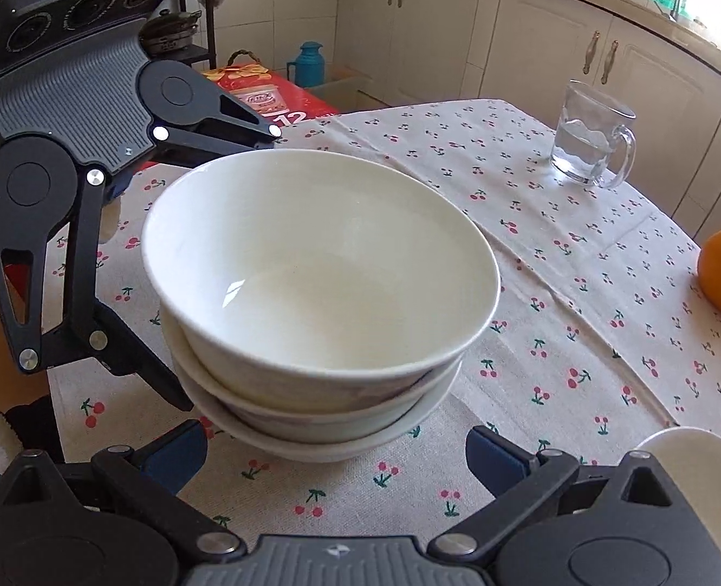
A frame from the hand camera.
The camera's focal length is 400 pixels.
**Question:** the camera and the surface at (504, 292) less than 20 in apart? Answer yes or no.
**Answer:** yes

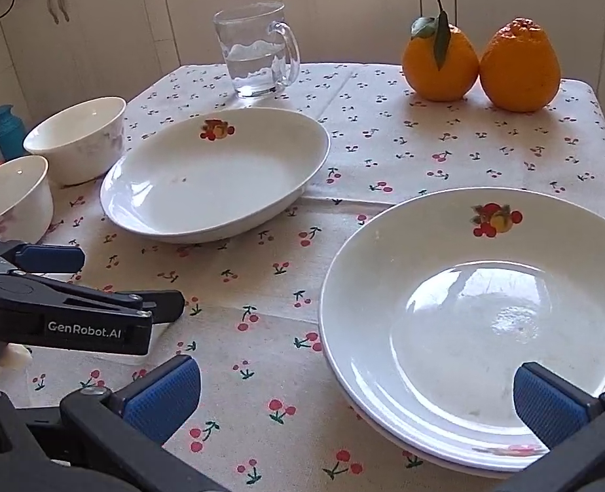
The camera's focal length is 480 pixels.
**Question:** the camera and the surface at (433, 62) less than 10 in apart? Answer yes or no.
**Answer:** no

